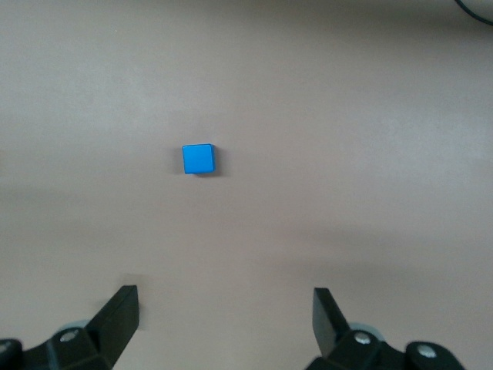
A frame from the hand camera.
Determine whether the blue block is narrower than 110 millimeters.
Answer: yes
